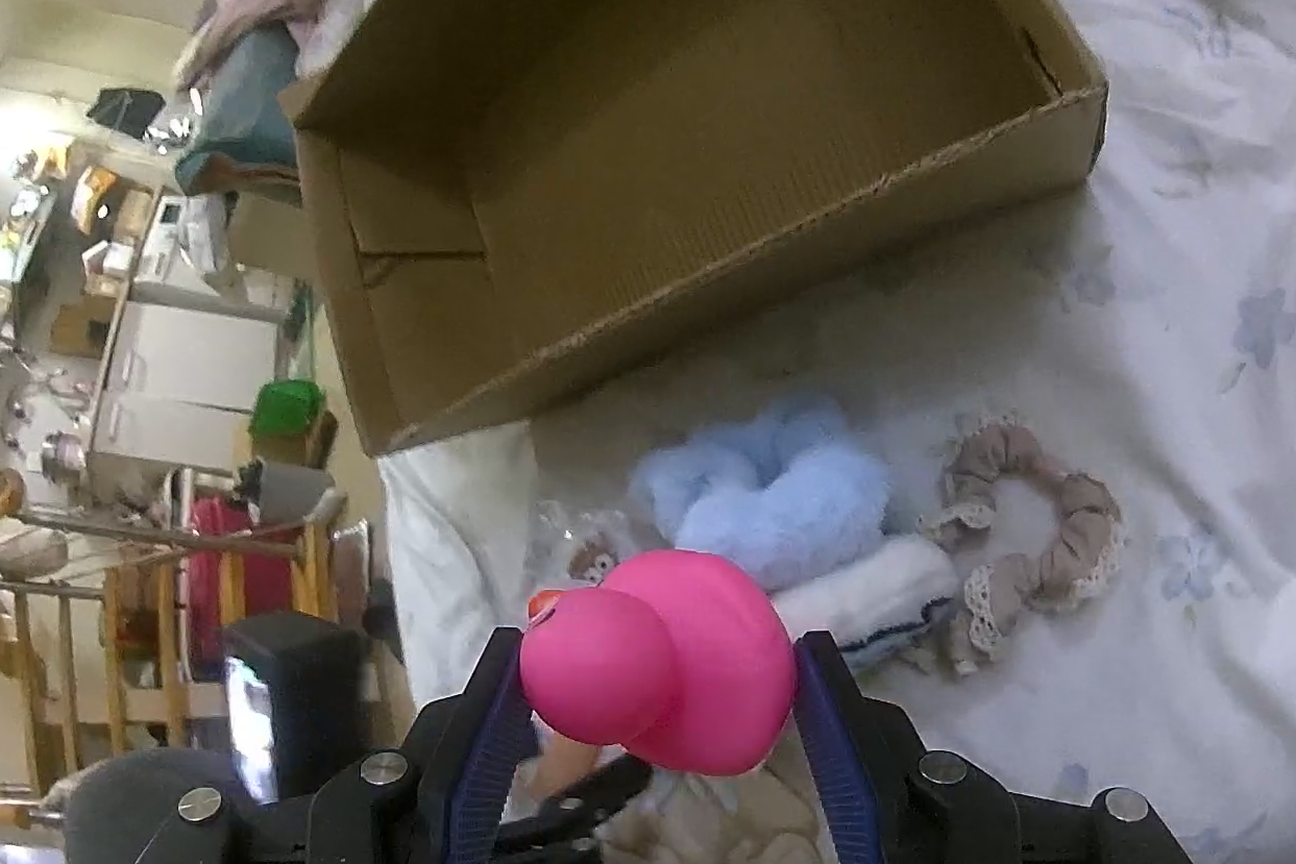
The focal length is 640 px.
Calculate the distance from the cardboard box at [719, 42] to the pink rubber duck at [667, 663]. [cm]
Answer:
24.6
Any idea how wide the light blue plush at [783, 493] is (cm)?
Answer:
6.0
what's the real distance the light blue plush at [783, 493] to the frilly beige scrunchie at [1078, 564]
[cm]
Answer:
8.6
